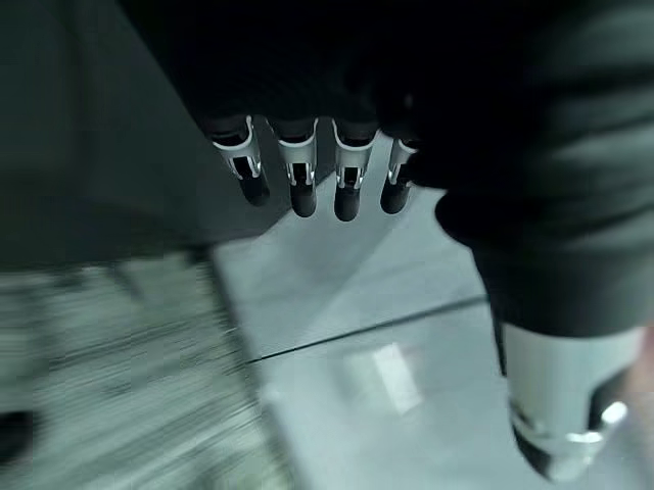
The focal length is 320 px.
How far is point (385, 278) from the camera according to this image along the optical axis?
1.364 ft

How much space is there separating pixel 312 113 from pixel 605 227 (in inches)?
2.49

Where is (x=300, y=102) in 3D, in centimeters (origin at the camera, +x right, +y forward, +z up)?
(-0.7, 6.7, 3.4)

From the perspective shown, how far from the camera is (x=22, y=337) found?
0.514 meters

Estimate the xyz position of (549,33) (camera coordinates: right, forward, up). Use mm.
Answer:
(27, 40, 29)

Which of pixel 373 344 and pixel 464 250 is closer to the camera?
pixel 464 250

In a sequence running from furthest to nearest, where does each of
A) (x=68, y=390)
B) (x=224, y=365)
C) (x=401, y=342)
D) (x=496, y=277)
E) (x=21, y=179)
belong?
(x=224, y=365)
(x=68, y=390)
(x=401, y=342)
(x=21, y=179)
(x=496, y=277)

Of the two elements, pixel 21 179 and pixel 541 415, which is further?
pixel 21 179

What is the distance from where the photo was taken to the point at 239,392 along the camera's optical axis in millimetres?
692

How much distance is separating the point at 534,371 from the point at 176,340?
0.684 meters

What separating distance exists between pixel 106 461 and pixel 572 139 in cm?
72.2

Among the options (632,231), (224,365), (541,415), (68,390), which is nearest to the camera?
(632,231)

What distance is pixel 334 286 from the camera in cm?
48.4

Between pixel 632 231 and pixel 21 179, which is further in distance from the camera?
pixel 21 179

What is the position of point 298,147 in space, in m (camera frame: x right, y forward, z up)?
(-0.014, 0.127, 0.046)

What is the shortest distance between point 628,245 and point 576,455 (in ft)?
0.291

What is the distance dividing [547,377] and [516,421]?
0.036 m

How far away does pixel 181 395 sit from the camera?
0.626 m

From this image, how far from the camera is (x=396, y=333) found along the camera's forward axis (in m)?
0.419

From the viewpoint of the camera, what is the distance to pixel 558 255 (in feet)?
0.221

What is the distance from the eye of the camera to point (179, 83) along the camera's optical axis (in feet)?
0.237

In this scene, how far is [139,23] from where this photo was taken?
0.059 metres

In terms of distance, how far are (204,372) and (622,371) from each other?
70.2 cm
